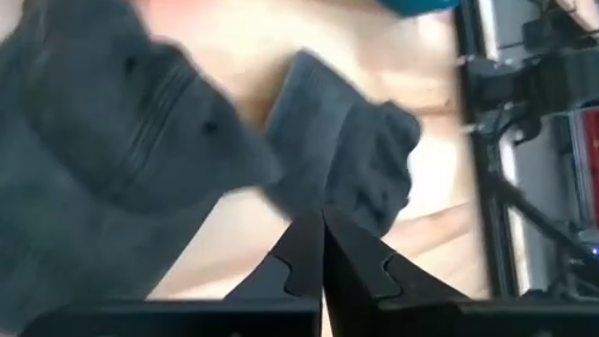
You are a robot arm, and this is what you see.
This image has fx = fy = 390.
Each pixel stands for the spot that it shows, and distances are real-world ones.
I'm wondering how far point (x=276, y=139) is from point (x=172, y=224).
0.113 metres
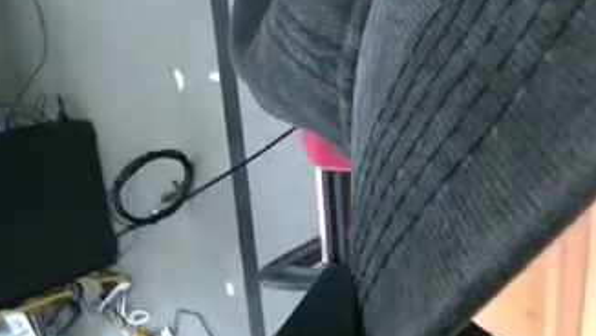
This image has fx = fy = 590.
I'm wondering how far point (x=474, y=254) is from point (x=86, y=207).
2.309 metres
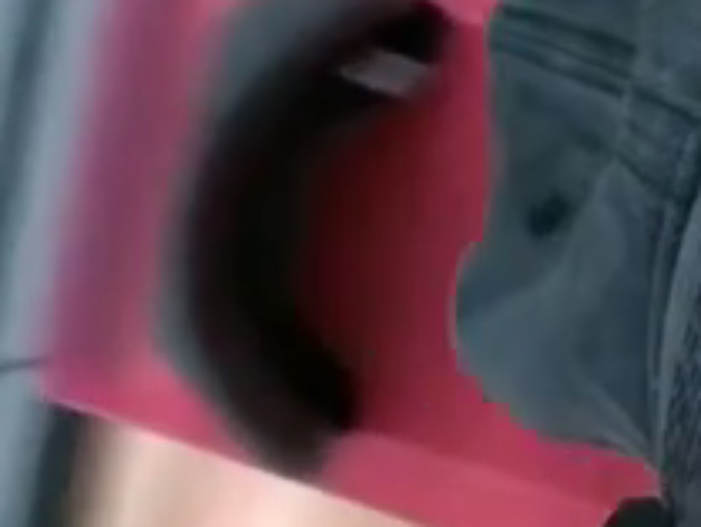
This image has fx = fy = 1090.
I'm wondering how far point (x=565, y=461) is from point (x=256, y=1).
0.200 metres
